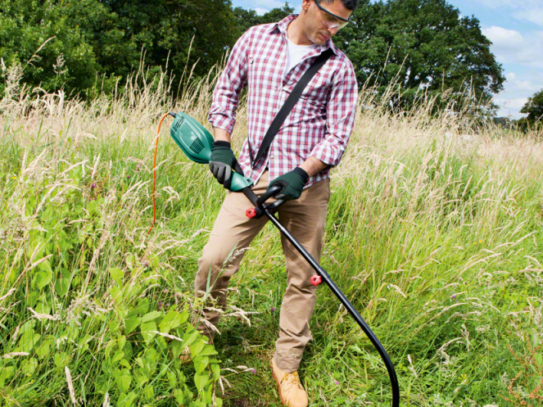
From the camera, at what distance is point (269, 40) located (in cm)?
227

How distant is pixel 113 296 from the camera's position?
164 centimetres

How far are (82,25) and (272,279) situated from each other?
1906 centimetres

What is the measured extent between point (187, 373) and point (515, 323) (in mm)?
1914

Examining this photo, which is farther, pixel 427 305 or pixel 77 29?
pixel 77 29

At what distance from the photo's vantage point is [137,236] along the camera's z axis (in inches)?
92.1

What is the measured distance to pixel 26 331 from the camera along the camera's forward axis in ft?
4.94

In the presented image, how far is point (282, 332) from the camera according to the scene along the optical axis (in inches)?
95.0

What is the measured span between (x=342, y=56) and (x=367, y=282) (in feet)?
4.84

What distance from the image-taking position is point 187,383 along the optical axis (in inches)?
75.0

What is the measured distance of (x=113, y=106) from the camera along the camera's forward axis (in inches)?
183

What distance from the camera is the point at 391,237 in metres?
3.03

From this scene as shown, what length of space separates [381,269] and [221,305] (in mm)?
1157

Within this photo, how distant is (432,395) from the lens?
2.33 metres

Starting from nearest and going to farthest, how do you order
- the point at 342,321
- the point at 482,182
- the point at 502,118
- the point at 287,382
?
the point at 287,382
the point at 342,321
the point at 482,182
the point at 502,118

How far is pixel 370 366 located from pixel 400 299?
18.4 inches

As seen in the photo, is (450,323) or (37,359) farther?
(450,323)

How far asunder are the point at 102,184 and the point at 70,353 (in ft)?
4.03

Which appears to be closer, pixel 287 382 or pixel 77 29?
pixel 287 382

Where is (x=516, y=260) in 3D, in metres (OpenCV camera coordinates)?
(1.92, 0.45, 3.40)

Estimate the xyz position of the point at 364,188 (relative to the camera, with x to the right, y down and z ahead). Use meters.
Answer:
(0.79, -0.12, 3.64)

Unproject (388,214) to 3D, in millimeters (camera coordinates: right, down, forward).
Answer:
(837, 80, 3086)

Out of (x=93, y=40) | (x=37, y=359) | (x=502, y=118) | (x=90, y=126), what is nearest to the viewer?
(x=37, y=359)
